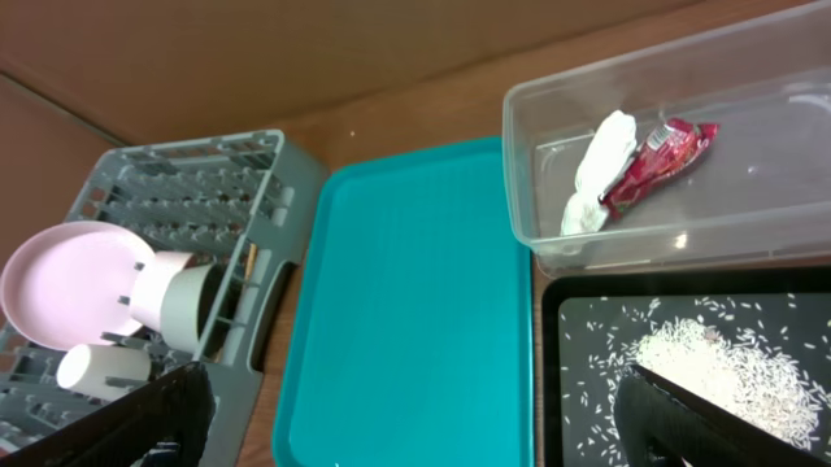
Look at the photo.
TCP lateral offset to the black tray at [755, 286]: Right 29.4 centimetres
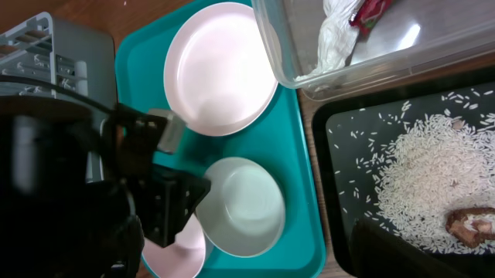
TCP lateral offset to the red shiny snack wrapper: Right 13.0 centimetres
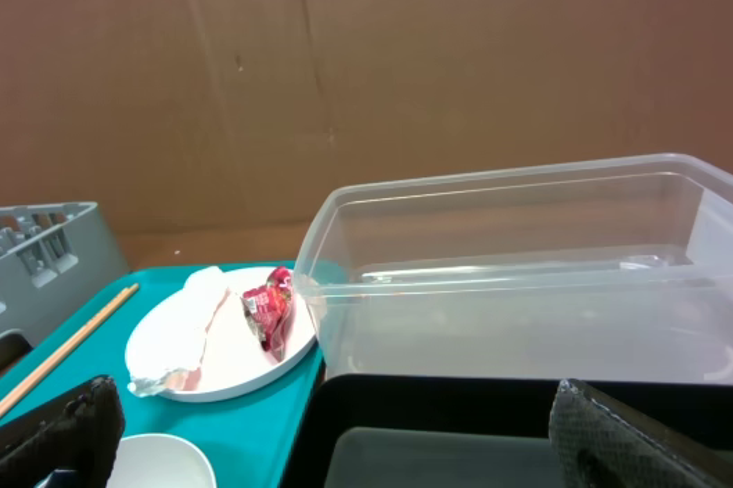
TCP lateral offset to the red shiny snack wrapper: Left 6.6 centimetres
